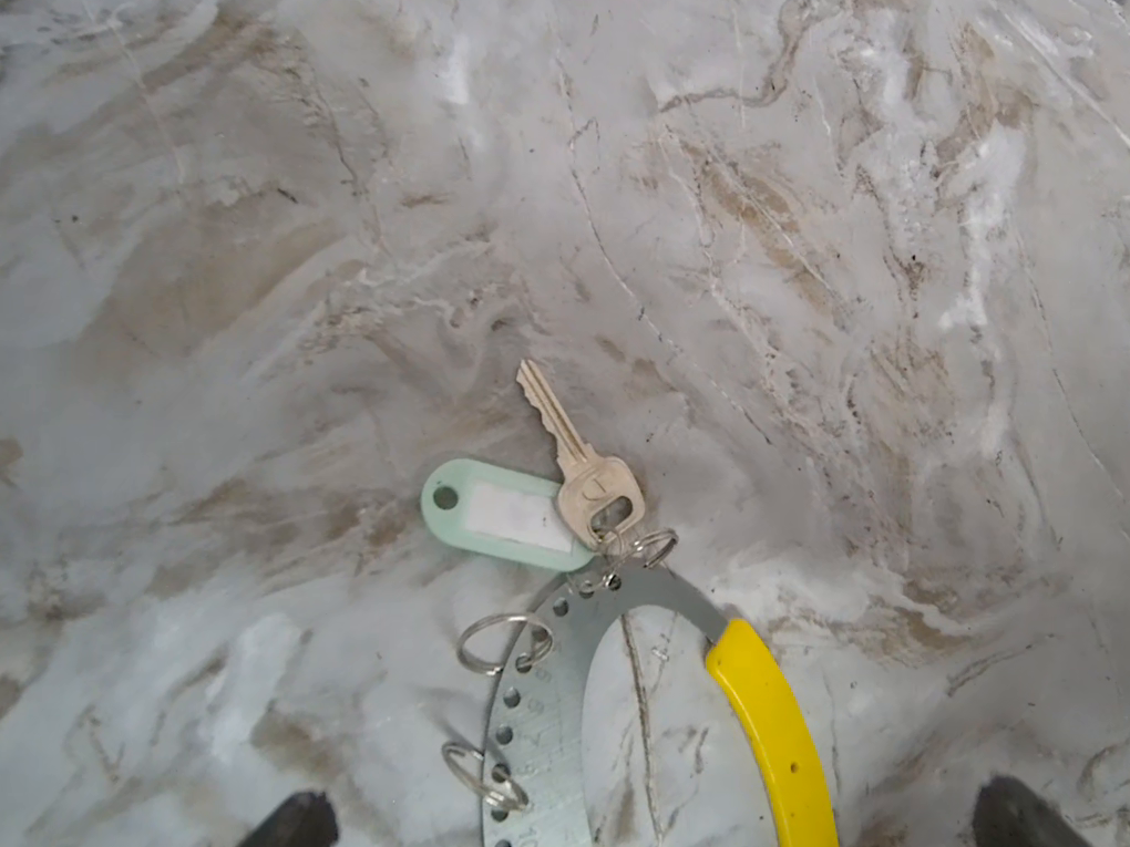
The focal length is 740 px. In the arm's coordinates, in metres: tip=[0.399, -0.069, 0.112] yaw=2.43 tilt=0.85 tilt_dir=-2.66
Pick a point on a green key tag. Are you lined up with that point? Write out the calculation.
Green key tag: at (489, 510)
Going straight down, the gripper lands at: (478, 759)
Error right in the picture ≈ -0.001 m
Error up in the picture ≈ 0.057 m
Picture right, in the arm's axes = (cos(yaw), sin(yaw)) = (cos(2.43), sin(2.43)) = (-0.757, 0.653)
Picture up, in the arm's axes = (-sin(yaw), cos(yaw)) = (-0.653, -0.757)
Move = error right × picture right + error up × picture up = -0.001 × (-0.757, 0.653) + 0.057 × (-0.653, -0.757) = (-0.036, -0.044) m
Target = tip + move = (0.399, -0.069) + (-0.036, -0.044) = (0.363, -0.113) m
Length of the move = √((-0.036)² + (-0.044)²) = 0.057 m
Lined up (within 0.02 m)? 0.057 ≥ 0.02, so no
